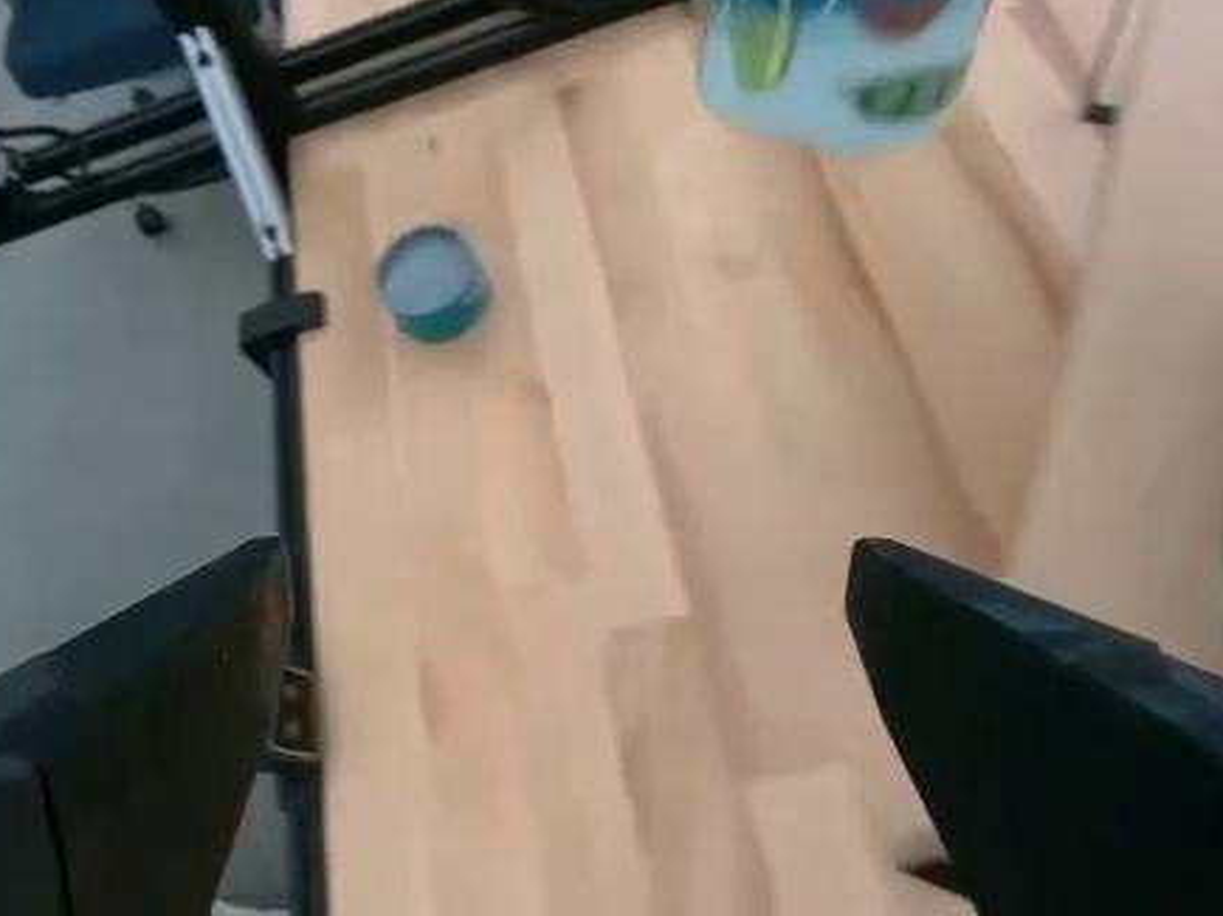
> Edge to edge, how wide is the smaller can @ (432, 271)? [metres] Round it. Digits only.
0.06
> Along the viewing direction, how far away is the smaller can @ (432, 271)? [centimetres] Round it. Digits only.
54
